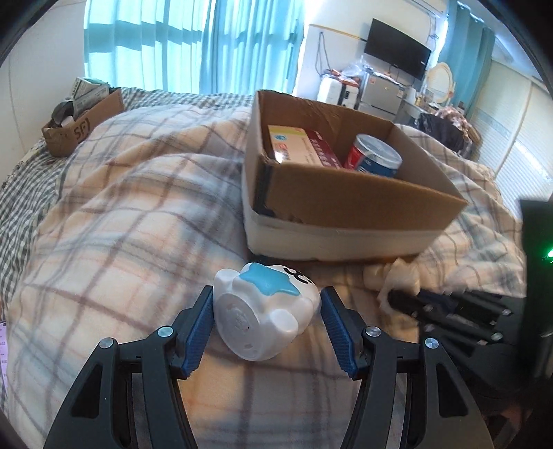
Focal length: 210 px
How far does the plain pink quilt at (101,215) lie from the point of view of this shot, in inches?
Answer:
I can't answer that: there isn't a plain pink quilt in the photo.
